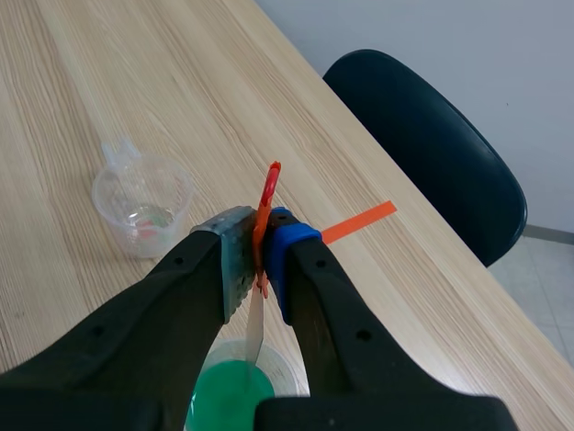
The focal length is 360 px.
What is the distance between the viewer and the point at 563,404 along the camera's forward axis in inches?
16.60

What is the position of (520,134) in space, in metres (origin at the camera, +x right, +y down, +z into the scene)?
(0.727, -0.252, 1.092)

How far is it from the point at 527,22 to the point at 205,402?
1.022m

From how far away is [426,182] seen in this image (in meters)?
0.576

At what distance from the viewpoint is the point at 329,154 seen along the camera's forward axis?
0.555 m

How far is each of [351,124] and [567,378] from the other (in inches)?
18.24

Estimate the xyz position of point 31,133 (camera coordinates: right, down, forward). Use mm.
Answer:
(-326, -104, 458)

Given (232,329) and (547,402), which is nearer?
(232,329)

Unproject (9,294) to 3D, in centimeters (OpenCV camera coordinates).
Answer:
(-27.4, 7.8, 35.5)

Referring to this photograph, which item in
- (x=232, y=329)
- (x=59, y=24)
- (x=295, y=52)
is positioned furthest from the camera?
(x=295, y=52)

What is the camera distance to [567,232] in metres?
1.507

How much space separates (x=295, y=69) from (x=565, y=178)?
1147 millimetres

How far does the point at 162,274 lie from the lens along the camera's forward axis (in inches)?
3.28

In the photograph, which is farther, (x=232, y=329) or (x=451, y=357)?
(x=451, y=357)

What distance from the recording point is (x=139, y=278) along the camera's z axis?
0.392 metres

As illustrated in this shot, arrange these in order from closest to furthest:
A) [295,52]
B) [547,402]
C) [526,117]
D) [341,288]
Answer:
[341,288], [547,402], [295,52], [526,117]

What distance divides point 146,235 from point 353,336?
31.4 centimetres

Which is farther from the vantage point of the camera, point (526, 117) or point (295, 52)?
point (526, 117)

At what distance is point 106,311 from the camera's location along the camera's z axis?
70 millimetres

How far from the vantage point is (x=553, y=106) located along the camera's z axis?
1000mm

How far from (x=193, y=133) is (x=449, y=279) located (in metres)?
0.411

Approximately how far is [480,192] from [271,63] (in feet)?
1.362

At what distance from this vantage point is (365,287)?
0.447m
